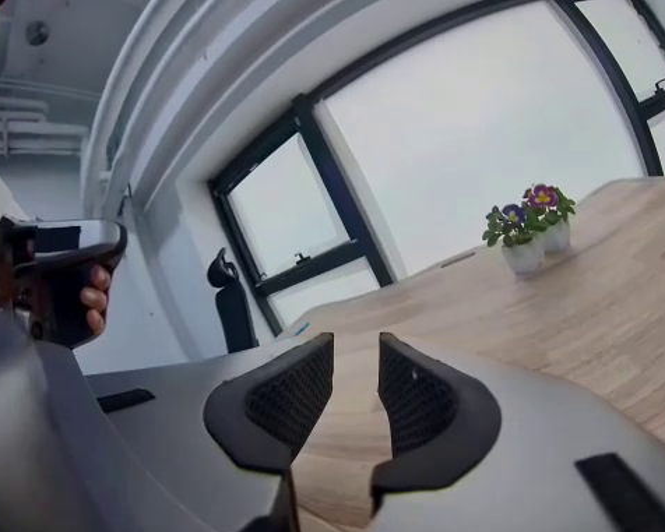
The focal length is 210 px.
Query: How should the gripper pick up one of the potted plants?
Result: Grip the white pot gently from its sides and keep it upright, staying clear of the petals and leaves.
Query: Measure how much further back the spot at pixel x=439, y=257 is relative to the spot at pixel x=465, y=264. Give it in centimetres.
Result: 44.8 centimeters
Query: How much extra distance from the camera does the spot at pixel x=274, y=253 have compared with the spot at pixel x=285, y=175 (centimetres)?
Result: 22.6 centimeters
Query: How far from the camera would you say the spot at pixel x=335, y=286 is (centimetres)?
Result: 126.6 centimeters
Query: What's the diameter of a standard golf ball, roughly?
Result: About 43 mm
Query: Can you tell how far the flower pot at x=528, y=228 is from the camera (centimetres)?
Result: 29.2 centimeters
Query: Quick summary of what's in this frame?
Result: A gripper's two dark, textured fingers point toward a wooden table with potted flowers near large windows, with a hand holding a dark device at the left.
